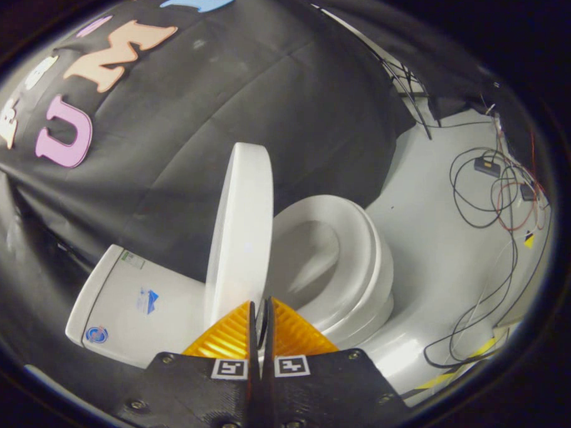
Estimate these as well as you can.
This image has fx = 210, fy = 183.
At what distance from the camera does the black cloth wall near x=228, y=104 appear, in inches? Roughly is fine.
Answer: 20 in
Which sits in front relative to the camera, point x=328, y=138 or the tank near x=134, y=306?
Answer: the tank near x=134, y=306
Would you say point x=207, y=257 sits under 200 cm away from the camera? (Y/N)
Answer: Y
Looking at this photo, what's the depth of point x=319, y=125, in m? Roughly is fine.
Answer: 0.61 m
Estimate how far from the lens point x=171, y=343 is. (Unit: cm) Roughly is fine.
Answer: 29 cm
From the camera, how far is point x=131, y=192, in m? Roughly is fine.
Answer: 0.58 m
